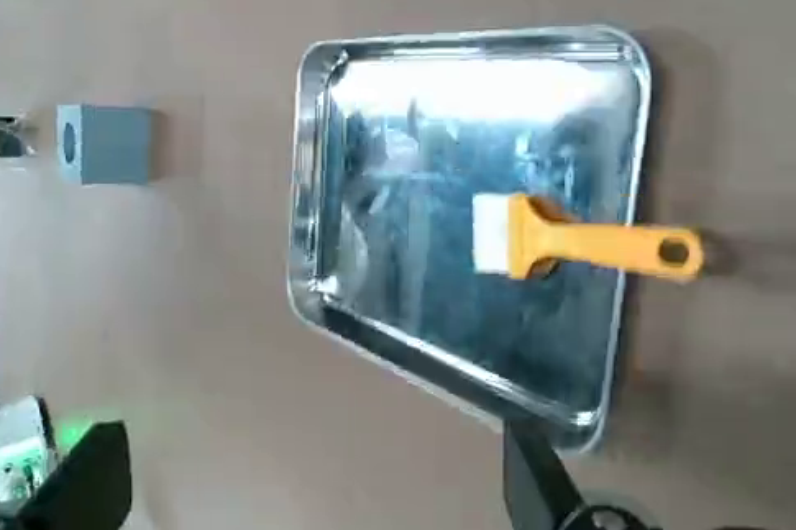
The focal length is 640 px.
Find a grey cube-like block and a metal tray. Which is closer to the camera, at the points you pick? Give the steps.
Grey cube-like block: pixel (100, 140), depth ≈ 71.8 cm
Metal tray: pixel (414, 123), depth ≈ 40.4 cm
Depths: 40.4 < 71.8
Answer: metal tray
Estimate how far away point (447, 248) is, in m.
0.386
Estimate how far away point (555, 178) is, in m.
0.324
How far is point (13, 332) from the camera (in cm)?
147.2
